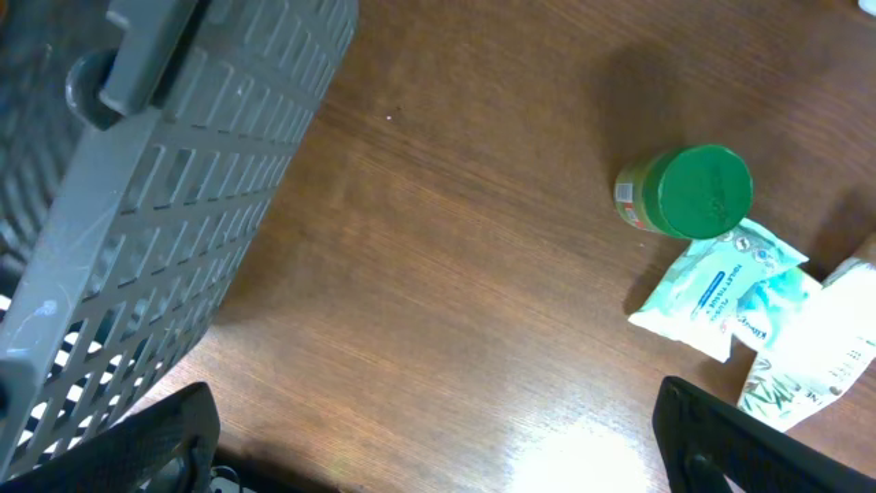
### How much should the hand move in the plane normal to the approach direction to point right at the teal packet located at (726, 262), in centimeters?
right by 22.6 centimeters; down by 9.2 centimeters

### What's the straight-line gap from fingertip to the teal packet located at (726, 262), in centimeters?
approximately 34.1 centimeters

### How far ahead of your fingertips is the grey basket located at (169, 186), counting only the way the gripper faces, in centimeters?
approximately 9.7 centimeters

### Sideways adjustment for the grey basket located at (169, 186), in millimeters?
left by 107 millimeters

